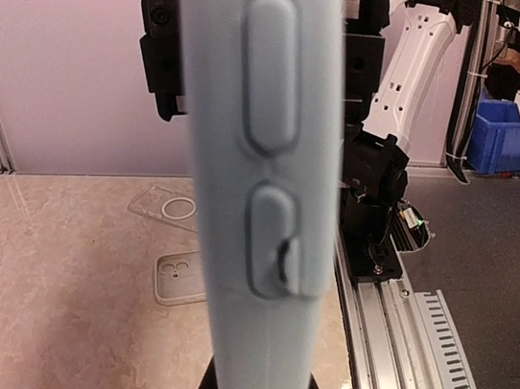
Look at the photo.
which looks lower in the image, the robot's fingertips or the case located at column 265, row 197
The robot's fingertips
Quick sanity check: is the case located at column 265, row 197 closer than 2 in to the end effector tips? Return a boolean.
False
